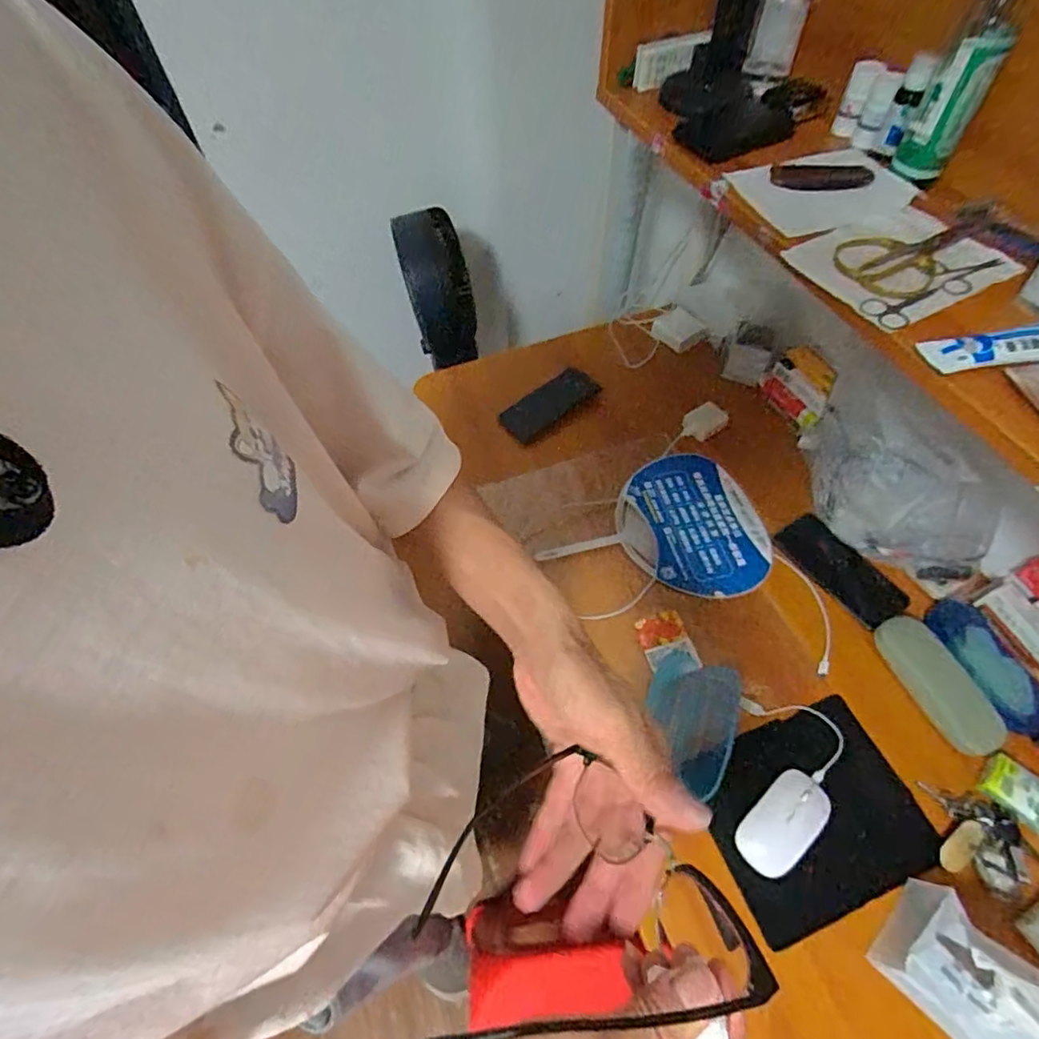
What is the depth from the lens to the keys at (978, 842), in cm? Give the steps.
Opposite edges: (918, 784), (1029, 890)
Actual span across the line of sight ≈ 15.4 cm
Span in the image = √((1029 - 918)² + (890 - 784)²) = 153 px
Focal length ≈ 570 px
Distance from the camera = focal length · actual span / span in the image = 570 · 15.4 / 153 = 57.4 cm
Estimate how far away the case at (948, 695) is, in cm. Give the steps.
Opposite edges: (887, 620), (993, 754)
Actual span across the line of sight ≈ 19.5 cm
Span in the image = √((993 - 887)² + (754 - 620)²) = 171 px
Distance from the camera = focal length · actual span / span in the image = 570 · 19.5 / 171 = 65.0 cm
